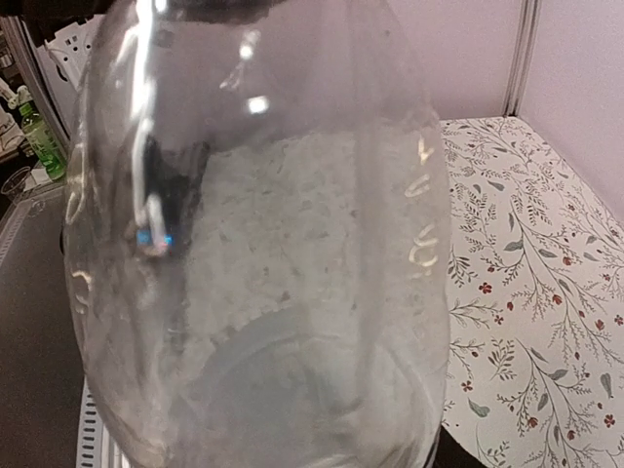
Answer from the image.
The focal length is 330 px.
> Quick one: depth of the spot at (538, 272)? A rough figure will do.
37 cm
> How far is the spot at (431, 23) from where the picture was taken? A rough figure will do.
53 cm
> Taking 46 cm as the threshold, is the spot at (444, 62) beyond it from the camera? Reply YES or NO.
YES
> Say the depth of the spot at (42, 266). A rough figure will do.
46 cm
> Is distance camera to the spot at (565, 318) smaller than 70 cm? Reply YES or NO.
YES
